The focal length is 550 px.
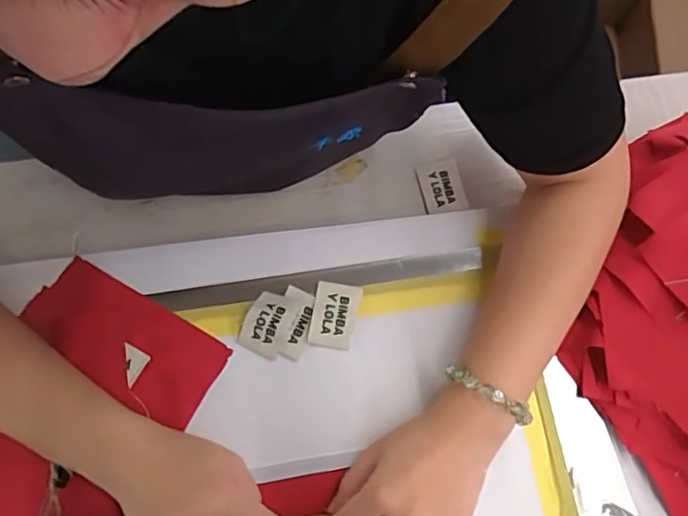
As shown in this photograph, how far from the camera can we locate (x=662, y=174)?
41.1 cm

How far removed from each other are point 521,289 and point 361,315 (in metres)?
0.12

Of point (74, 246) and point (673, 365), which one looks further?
point (74, 246)

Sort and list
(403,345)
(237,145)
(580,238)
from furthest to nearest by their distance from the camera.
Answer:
(403,345), (580,238), (237,145)

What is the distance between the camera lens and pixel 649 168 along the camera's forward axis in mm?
423

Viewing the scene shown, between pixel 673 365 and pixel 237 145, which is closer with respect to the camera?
pixel 237 145

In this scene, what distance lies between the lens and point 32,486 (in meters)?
0.40

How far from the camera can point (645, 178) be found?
417mm

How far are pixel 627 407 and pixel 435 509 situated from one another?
0.549ft

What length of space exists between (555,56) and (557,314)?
0.17 meters

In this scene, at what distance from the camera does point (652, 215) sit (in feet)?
1.30

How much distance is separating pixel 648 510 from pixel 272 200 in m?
0.38

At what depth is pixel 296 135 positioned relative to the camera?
0.35 meters

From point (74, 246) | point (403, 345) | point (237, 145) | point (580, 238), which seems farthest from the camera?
point (74, 246)

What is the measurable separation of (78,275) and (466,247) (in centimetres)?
31.2

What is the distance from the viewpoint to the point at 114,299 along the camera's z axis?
42.6 centimetres

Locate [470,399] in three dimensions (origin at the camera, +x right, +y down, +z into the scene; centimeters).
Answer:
(8.4, 9.4, 36.5)

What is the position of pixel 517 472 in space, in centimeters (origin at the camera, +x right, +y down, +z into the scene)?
(13.0, 16.1, 41.4)

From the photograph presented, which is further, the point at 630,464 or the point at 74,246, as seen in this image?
the point at 74,246

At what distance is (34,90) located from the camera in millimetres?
278

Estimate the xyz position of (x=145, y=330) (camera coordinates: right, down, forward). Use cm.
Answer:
(-15.2, 5.6, 42.1)

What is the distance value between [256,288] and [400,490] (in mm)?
185

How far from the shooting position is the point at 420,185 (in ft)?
1.59
